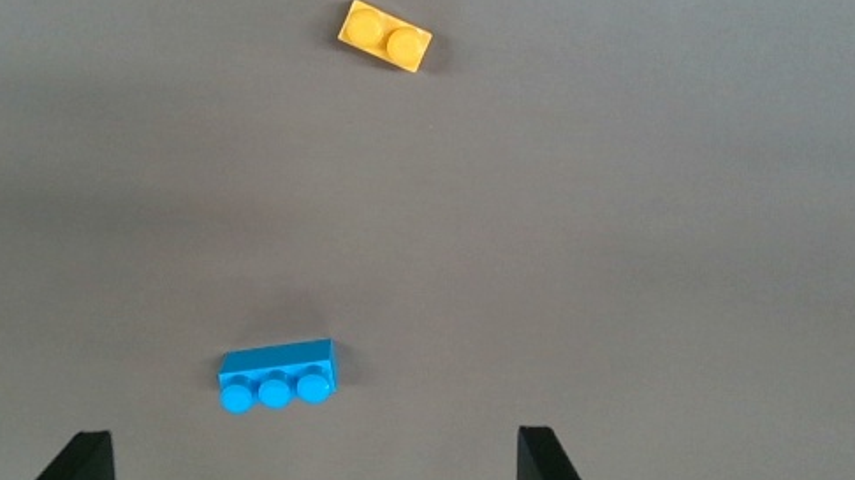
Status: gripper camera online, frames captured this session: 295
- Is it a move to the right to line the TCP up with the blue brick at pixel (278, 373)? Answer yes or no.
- no
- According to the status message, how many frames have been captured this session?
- 295 frames
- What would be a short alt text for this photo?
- Two toy bricks on a plain grey surface
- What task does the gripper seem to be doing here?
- Probably picking up toy bricks
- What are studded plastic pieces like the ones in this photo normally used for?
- They are snapped together to build toy models and structures.
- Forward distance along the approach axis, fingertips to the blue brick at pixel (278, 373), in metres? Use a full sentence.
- Projected onto the approach axis, the distance from the fingertips to the blue brick at pixel (278, 373) comes to 0.384 m.
